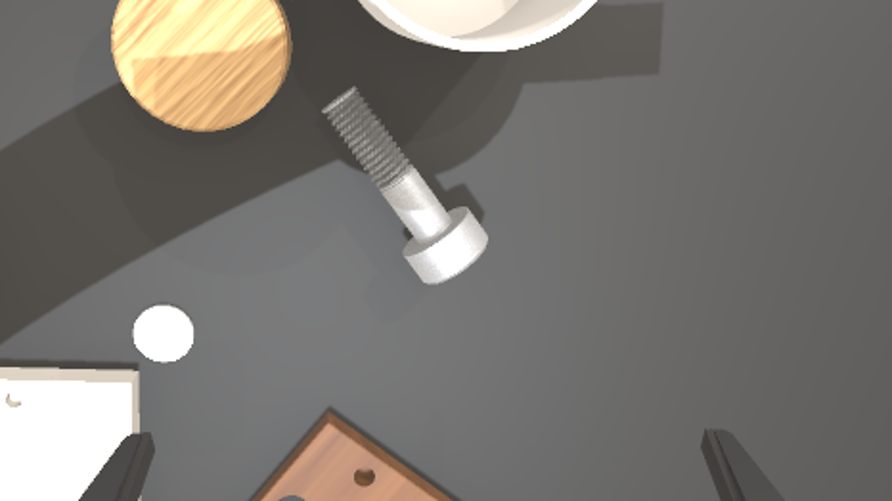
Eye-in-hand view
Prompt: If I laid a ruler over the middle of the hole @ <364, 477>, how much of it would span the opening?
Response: approximately 9 mm

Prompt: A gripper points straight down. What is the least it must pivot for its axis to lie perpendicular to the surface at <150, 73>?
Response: approximately 0 deg

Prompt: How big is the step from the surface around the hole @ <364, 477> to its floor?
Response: approximately 8 mm

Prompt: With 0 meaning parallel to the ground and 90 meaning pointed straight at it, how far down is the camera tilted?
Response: approximately 73 deg

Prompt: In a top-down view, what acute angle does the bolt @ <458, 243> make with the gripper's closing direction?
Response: approximately 56 deg

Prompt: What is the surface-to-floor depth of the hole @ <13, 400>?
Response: approximately 4 mm

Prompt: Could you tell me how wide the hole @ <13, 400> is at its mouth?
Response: approximately 6 mm

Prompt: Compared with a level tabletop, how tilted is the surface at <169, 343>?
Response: approximately 0 deg

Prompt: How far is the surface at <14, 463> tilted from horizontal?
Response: approximately 0 deg

